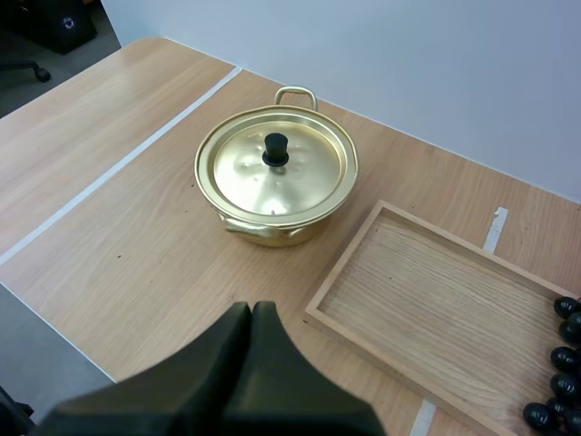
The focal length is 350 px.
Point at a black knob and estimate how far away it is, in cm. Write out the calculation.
Location: (274, 147)
Opposite edges: (275, 133), (275, 166)
Span in pixels = 166 - 133 = 33 px
True span ≈ 3.3 cm
Depth = focal length × true span / span in pixels = 350 × 3.3 / 33 = 35.0 cm
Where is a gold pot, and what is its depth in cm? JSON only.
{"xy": [274, 177], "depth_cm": 35.1}
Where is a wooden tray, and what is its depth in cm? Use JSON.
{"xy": [426, 300], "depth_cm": 34.9}
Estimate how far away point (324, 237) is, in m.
0.401
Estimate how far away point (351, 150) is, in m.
0.374
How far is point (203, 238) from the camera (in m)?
0.400
